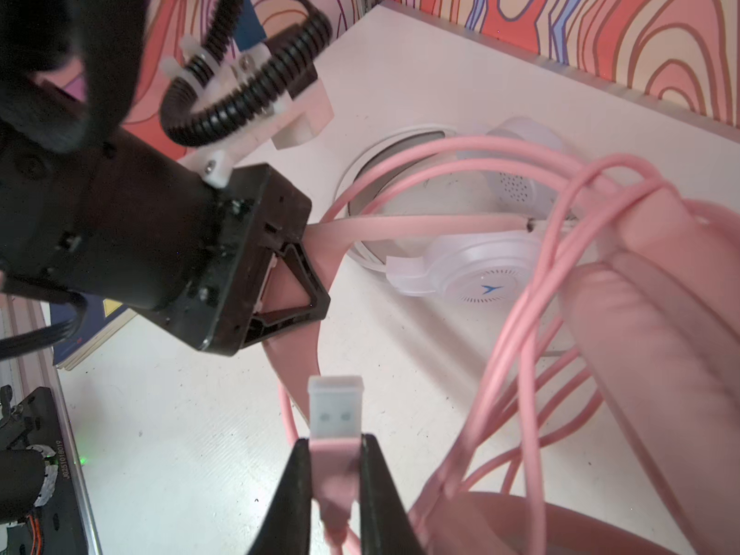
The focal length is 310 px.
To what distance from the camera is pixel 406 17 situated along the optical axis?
0.51 metres

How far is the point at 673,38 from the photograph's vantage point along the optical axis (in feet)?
1.17

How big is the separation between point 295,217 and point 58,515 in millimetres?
412

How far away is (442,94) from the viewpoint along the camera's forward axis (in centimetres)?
43.2

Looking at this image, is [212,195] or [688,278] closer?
[688,278]

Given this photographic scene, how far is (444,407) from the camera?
28.5 centimetres

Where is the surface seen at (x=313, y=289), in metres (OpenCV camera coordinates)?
(-0.035, 0.007, 0.184)

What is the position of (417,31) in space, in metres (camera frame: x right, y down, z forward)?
(0.071, -0.359, 0.493)

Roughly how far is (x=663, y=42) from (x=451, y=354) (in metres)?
0.38

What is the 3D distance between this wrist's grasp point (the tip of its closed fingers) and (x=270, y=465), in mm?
238

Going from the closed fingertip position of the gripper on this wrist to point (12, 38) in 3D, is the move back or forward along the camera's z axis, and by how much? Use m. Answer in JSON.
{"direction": "back", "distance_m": 0.040}

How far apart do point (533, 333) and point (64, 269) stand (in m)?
0.14

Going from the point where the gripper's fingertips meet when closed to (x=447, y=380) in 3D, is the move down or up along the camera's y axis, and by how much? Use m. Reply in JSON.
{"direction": "down", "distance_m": 0.038}

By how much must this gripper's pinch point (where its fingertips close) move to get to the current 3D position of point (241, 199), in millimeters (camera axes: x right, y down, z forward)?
(-36, -77, 16)

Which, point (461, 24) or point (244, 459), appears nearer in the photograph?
point (244, 459)

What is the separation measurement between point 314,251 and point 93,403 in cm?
37.0

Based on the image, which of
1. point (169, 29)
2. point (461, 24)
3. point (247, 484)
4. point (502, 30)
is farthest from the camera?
point (461, 24)

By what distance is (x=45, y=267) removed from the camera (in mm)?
81

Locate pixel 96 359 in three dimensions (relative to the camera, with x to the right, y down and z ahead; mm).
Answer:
(-347, 97, 358)

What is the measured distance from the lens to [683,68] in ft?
1.21

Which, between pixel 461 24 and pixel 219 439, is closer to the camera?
pixel 219 439

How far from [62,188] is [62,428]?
16.48 inches

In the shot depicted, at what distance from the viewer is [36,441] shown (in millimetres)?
315

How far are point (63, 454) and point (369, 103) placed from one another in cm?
55.9

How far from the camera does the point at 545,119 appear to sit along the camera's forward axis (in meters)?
0.39

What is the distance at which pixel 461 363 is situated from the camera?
0.30 meters

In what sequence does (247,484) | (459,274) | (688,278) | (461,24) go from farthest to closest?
(461,24), (247,484), (459,274), (688,278)
